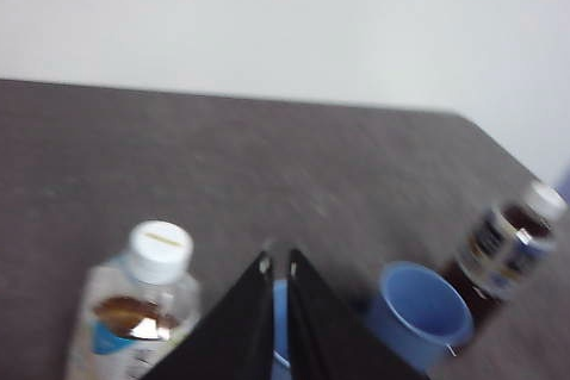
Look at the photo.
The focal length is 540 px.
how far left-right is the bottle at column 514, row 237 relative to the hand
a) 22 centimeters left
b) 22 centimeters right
b)
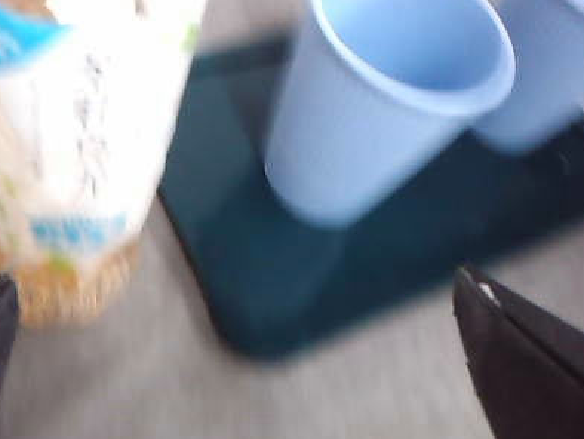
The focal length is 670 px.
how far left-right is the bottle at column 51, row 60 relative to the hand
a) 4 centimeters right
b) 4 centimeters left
b)
